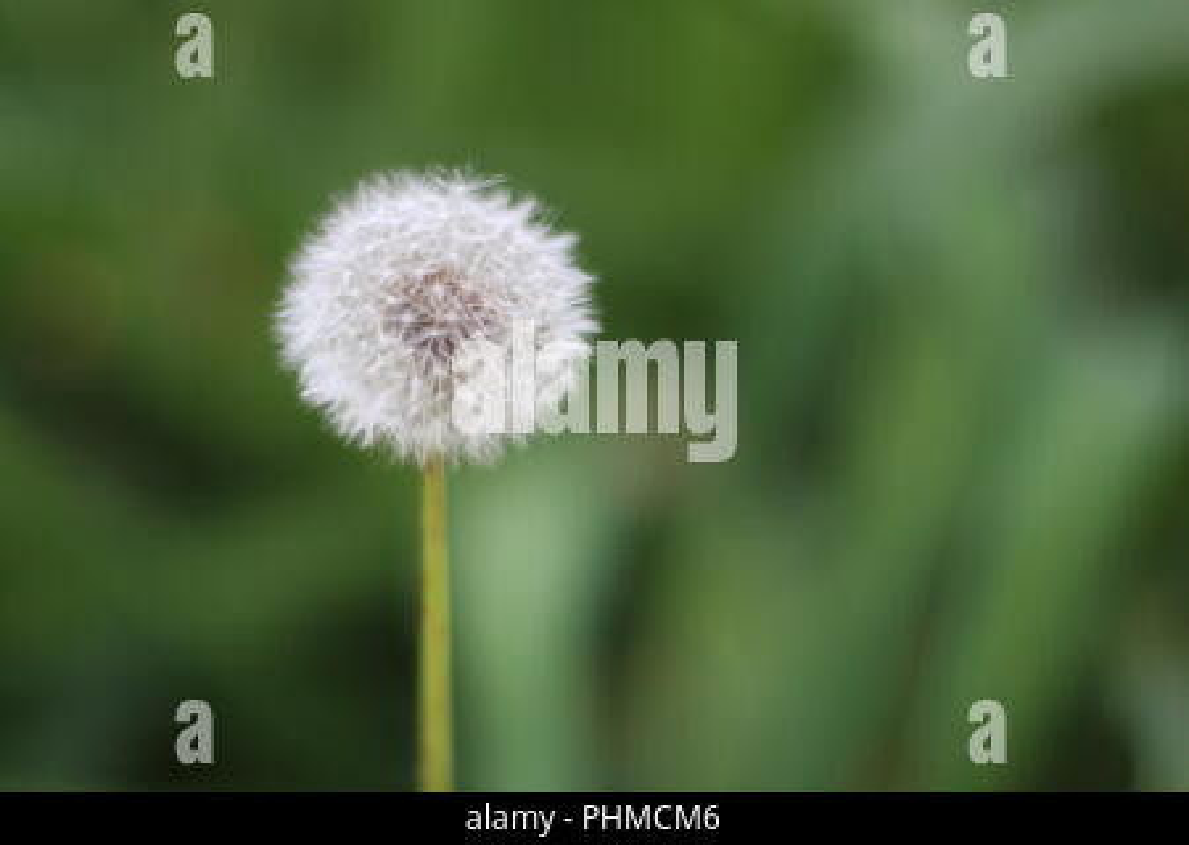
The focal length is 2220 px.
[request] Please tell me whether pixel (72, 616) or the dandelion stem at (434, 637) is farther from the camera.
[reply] Pixel (72, 616)
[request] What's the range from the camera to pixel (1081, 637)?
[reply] Approximately 45.9cm
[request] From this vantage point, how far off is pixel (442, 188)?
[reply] Approximately 37.1cm
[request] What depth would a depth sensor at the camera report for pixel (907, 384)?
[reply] Approximately 46.8cm
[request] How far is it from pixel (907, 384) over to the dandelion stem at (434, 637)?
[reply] Approximately 18.2cm
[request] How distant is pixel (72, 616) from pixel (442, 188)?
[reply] Approximately 15.2cm
